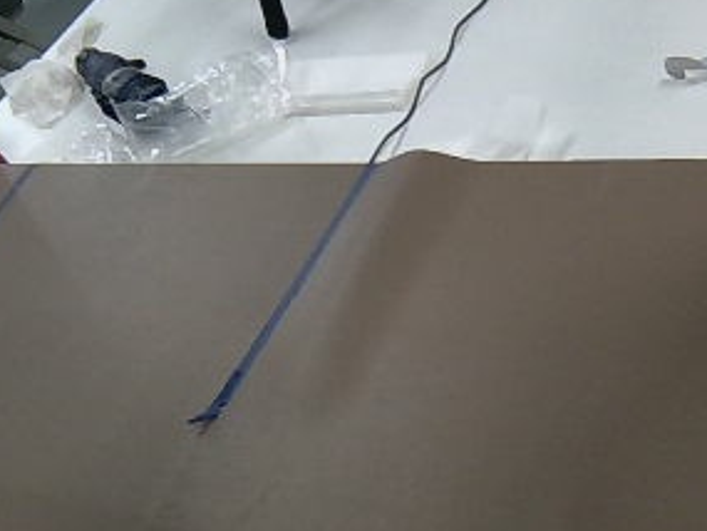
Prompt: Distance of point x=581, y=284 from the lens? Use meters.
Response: 0.675m

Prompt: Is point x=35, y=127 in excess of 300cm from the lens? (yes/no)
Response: No

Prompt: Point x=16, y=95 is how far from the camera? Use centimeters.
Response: 146.7cm

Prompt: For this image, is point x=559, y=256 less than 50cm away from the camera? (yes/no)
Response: No

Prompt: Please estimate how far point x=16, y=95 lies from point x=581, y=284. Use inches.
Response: 38.8in

